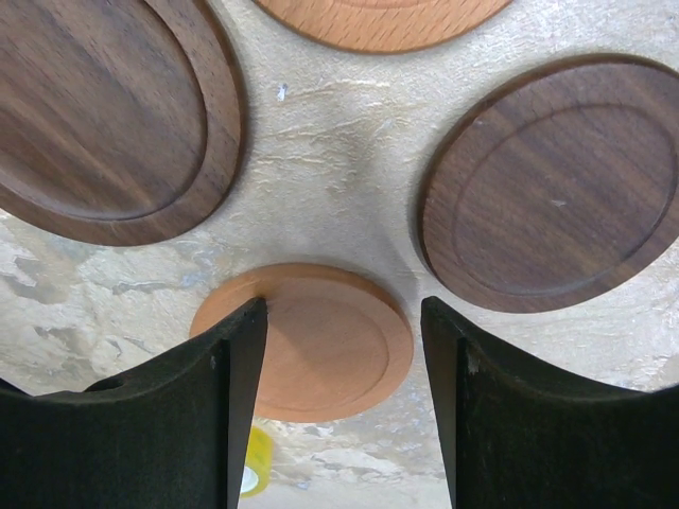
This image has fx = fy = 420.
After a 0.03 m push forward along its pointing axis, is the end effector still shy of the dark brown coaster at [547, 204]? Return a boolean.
false
